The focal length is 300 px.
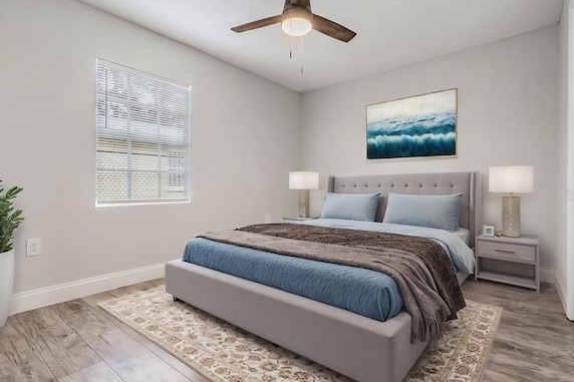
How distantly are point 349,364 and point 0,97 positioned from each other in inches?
120

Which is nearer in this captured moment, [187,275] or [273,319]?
[273,319]

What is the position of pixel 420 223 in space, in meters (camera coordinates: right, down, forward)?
(1.42, 0.34, 3.23)

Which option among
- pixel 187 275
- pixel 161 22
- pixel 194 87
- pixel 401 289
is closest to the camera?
pixel 401 289

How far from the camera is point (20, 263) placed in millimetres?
2381

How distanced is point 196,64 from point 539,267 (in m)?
4.27

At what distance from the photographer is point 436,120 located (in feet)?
12.5

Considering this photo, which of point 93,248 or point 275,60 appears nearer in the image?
point 93,248

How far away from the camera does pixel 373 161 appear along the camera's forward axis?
4.32 meters

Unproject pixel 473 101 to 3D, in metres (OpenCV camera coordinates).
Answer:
(2.15, -1.03, 3.56)

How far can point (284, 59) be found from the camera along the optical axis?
3.88 m

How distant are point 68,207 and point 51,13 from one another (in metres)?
1.65

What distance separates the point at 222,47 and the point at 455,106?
2.85 m

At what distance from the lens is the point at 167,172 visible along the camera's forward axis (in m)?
3.42

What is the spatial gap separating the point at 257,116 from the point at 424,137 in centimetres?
229

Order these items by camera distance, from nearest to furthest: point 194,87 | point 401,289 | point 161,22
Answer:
point 401,289
point 161,22
point 194,87

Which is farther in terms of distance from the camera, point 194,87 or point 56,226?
point 194,87

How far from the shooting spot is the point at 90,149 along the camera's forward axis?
279 centimetres

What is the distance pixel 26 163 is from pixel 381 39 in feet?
11.7

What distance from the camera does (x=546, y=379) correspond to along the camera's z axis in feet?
5.19

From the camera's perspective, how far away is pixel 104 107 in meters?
2.90

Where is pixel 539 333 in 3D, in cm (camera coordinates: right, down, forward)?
(172, 97, 209)

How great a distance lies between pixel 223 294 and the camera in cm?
211
